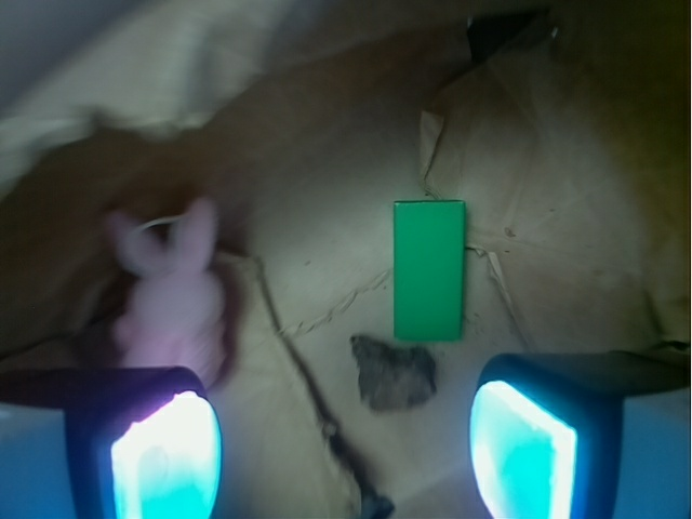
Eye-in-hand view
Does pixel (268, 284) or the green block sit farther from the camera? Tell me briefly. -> Looks like pixel (268, 284).
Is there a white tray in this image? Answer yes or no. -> No
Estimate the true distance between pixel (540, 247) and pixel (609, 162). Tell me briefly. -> Around 46 mm.
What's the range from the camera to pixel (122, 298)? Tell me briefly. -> Roughly 185 mm from the viewpoint.
